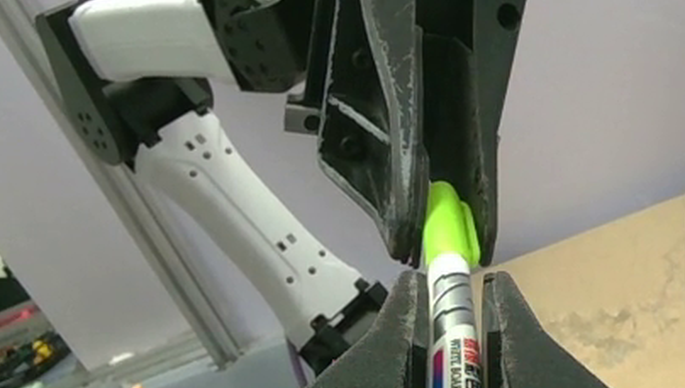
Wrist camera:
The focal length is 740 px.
Q1. Depth estimate for the surface at 582,117, please.
A: 179 millimeters
B: 784 millimeters
C: 374 millimeters
A1. B

Q2. What distance is there between the surface at 619,168 and the surface at 360,26?
A: 636 millimeters
B: 1200 millimeters
C: 178 millimeters
D: 337 millimeters
A2. A

Q3. Find the difference in distance from the camera, the surface at 70,232 versus the surface at 409,287.
A: 1660 millimeters
B: 833 millimeters
A3. B

Q4. Okay, the surface at 360,26 versus the surface at 634,339: which one's closer to the camera?
A: the surface at 360,26
B: the surface at 634,339
A4. A

Q5. Check the photo: how much farther is the surface at 619,168 than the surface at 616,375?
A: 73 millimeters
B: 383 millimeters
C: 220 millimeters
D: 127 millimeters
A5. C

